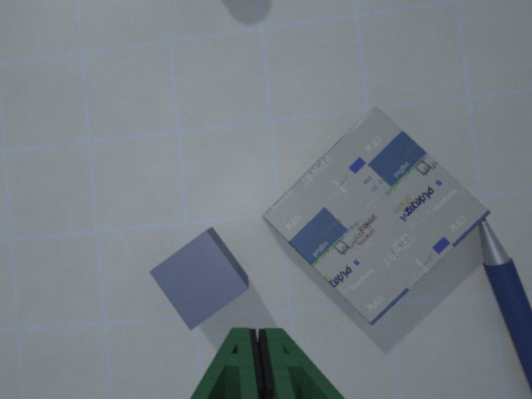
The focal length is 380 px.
[INFO] the point at (6,78) depth along approach from fingertips: 19.8 centimeters
[INFO] the marker L/R of the jaws: Right
[INFO] the box at (375,214) side-to-side offset from the fingertips: Right by 7.9 centimeters
